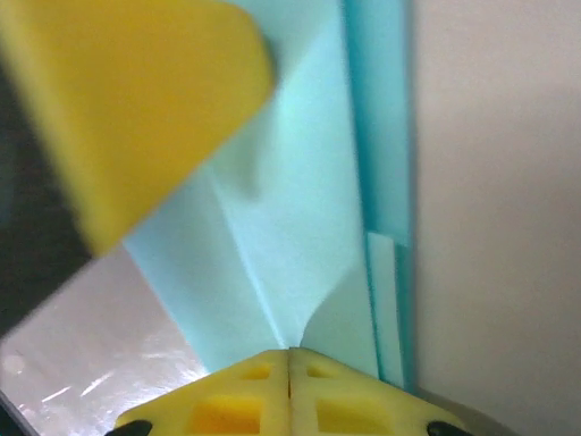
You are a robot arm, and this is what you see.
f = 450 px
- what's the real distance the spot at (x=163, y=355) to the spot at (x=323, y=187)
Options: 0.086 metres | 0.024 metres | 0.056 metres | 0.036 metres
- 0.086 metres
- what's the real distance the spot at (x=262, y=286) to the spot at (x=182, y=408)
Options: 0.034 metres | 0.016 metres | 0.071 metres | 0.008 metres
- 0.034 metres
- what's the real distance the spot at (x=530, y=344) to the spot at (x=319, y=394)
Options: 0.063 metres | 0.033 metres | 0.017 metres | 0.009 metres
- 0.033 metres
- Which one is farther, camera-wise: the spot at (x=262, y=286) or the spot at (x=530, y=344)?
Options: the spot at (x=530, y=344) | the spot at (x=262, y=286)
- the spot at (x=262, y=286)
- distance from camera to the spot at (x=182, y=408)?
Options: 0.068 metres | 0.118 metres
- 0.068 metres
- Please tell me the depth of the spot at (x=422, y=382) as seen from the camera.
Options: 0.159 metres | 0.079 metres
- 0.079 metres
